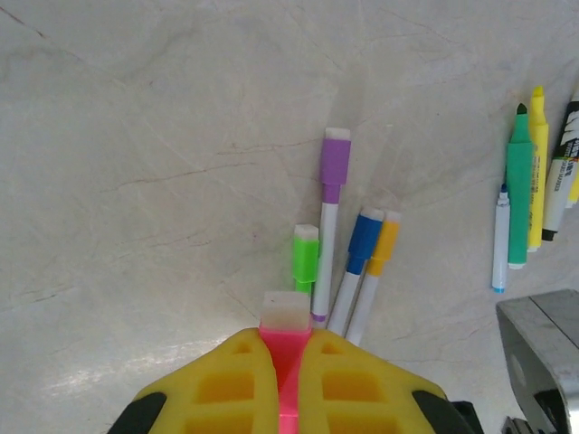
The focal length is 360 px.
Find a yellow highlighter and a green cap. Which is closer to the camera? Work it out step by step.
Yellow highlighter: pixel (539, 163), depth: about 25.5 cm
Green cap: pixel (306, 258), depth: about 19.4 cm
Comparison: 19.4 < 25.5
Answer: green cap
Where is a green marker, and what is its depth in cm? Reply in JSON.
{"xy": [517, 189], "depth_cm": 25.7}
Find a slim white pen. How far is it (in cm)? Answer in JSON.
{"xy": [500, 240], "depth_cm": 26.7}
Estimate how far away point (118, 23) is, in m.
0.146
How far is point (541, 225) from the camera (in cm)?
27.2
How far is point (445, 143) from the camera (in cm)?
23.2
